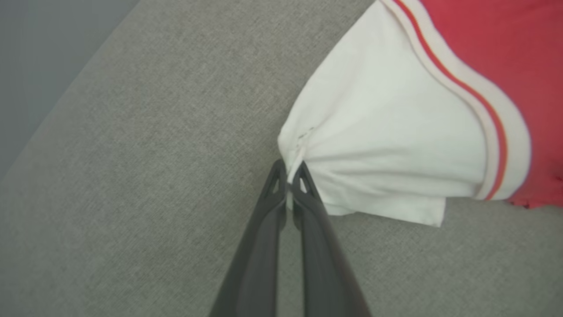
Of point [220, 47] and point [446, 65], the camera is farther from point [220, 47].
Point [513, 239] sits 13.4 centimeters from the camera.
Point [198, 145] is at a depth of 14.6 centimeters.
